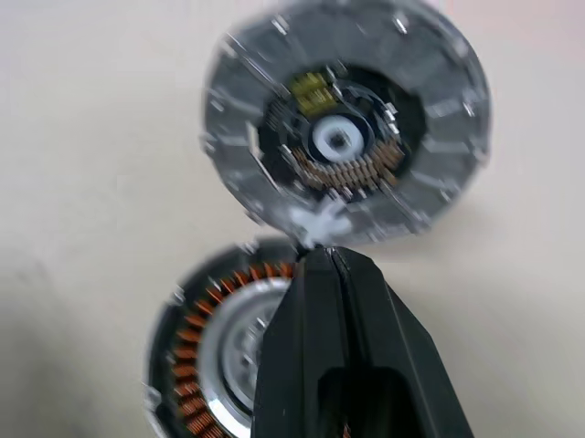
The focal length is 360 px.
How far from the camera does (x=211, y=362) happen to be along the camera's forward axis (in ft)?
0.430

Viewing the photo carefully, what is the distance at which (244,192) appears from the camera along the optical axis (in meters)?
0.143

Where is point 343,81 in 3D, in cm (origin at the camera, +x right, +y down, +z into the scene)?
(1.7, -4.3, 11.1)

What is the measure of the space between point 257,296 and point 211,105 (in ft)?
0.243

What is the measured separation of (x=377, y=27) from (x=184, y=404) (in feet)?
0.423

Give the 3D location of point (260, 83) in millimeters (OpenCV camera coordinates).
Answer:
(-9, -43, 112)

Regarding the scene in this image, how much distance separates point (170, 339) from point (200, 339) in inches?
0.44

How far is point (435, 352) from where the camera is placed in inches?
2.48

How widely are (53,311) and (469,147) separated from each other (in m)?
0.177

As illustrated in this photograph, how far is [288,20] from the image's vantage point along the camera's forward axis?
0.095m

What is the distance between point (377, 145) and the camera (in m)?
0.126

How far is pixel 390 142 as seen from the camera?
0.403ft

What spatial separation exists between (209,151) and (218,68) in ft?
0.110

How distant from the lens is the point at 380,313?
65 mm

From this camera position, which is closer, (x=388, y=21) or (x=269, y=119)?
(x=388, y=21)

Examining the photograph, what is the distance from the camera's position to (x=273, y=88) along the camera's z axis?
4.50 inches

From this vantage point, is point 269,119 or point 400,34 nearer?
point 400,34

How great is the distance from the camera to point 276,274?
148 mm

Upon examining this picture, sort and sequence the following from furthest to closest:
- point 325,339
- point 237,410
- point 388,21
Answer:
point 237,410 → point 388,21 → point 325,339

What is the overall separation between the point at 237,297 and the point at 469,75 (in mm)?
109

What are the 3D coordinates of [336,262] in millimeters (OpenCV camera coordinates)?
(11, 10, 83)

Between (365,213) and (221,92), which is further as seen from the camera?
(365,213)

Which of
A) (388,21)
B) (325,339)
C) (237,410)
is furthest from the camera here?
(237,410)
